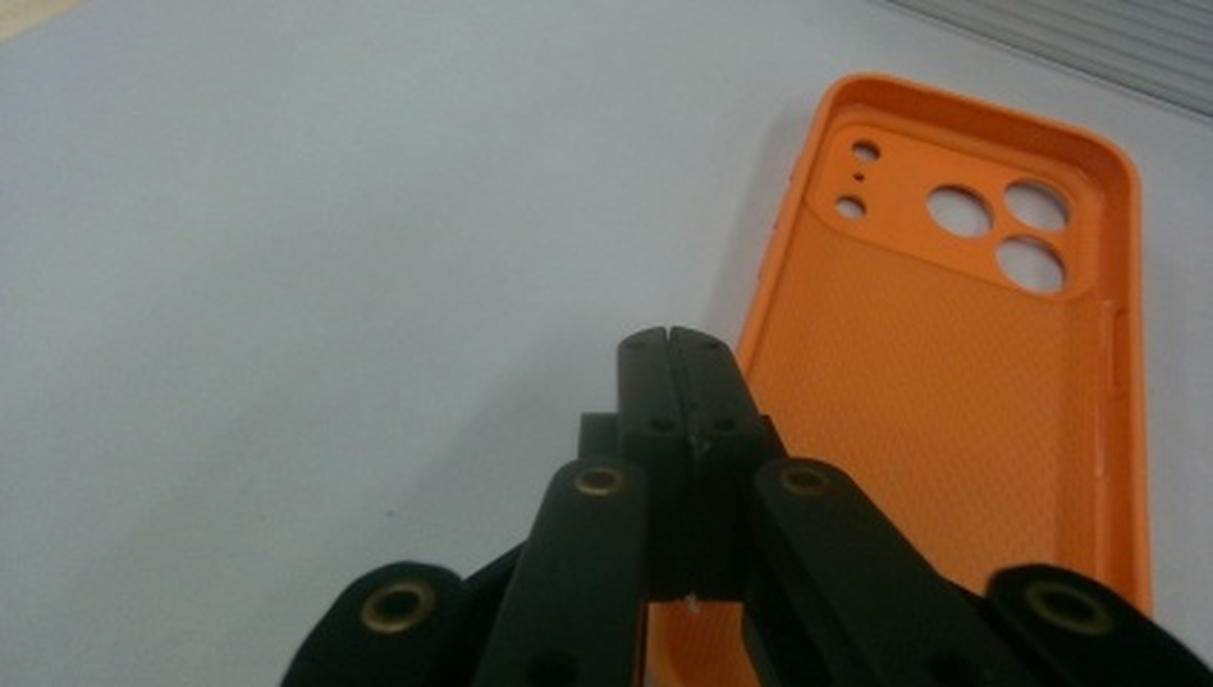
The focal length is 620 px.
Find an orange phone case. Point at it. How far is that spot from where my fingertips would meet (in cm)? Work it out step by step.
Where the fingertips would meet: pixel (664, 379), depth ~ 11.2 cm
Orange phone case: pixel (948, 379), depth ~ 13.0 cm
Ahead = object depth - fingertip depth = 13.0 - 11.2 = 1.8 cm
Right of the fingertips ~ 6.2 cm
Down from the fingertips ~ 0.1 cm
Straight-line distance = sqrt(ahead**2 + right**2 + down**2) = sqrt(1.8**2 + 6.2**2 + 0.1**2) = 6.5 cm
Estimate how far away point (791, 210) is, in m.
0.145
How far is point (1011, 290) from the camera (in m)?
0.142
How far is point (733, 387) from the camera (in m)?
0.071
